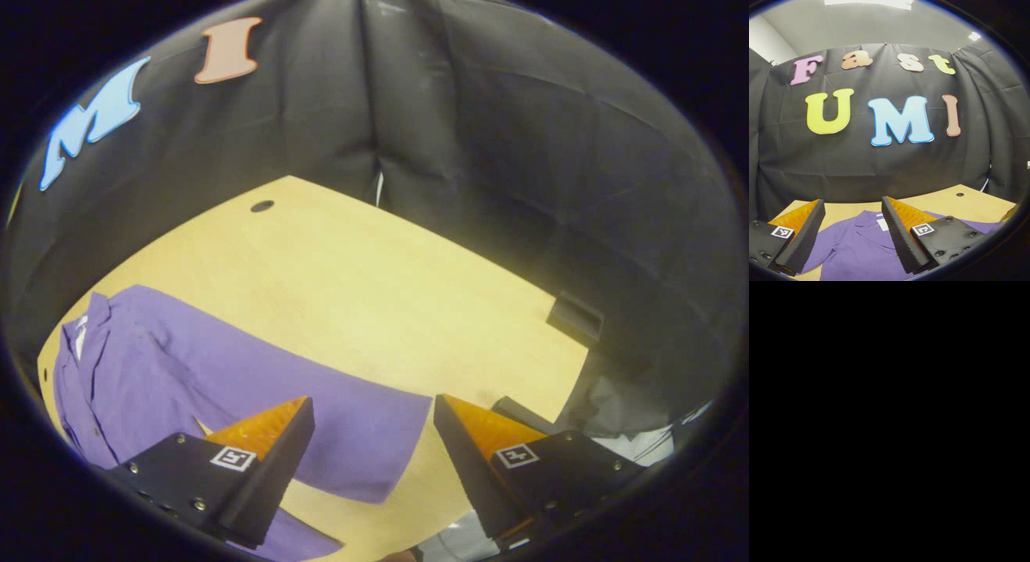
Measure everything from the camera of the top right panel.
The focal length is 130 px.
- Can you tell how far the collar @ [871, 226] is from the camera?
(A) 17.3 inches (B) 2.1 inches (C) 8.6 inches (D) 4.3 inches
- (A)
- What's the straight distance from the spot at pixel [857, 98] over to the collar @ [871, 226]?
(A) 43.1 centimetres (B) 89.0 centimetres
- (B)
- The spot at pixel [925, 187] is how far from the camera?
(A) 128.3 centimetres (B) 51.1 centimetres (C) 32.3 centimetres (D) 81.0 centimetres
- (D)
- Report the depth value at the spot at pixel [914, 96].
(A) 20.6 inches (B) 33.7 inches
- (B)
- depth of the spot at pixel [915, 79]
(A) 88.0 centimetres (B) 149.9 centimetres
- (A)
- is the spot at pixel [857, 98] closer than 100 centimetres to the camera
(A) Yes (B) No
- (A)
